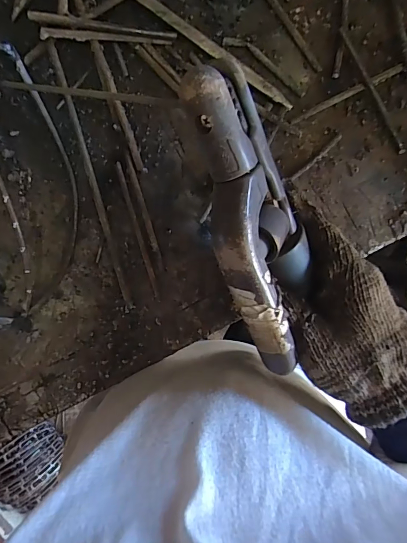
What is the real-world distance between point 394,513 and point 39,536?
0.20 m

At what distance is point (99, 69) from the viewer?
11.75 inches

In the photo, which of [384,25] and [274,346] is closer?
[274,346]

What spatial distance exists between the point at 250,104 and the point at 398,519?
244 millimetres

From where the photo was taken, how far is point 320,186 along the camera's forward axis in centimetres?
31.4

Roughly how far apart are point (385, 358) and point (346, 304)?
0.138 feet

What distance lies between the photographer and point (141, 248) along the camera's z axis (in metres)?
0.32

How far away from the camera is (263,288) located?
211 mm

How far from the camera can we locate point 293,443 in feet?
0.82

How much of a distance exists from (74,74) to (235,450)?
30.6 centimetres

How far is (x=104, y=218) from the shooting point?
1.037 ft

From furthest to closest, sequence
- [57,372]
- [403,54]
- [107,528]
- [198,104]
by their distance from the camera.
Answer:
[57,372], [403,54], [107,528], [198,104]

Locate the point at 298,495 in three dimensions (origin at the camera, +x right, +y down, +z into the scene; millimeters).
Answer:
(56, 133, 225)

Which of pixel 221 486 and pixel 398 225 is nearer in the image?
pixel 221 486

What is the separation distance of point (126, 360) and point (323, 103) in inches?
10.59

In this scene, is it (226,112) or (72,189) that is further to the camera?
(72,189)

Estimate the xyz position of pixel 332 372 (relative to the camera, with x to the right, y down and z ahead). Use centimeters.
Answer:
(8.2, 6.5, 24.1)

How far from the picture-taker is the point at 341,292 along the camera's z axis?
9.54 inches

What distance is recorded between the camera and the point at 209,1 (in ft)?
0.97

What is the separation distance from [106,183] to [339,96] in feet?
0.66

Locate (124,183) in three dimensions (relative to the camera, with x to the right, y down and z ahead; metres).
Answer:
(-0.066, -0.073, 0.314)

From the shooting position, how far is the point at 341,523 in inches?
8.38

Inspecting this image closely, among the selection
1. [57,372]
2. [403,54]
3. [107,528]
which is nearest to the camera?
[107,528]
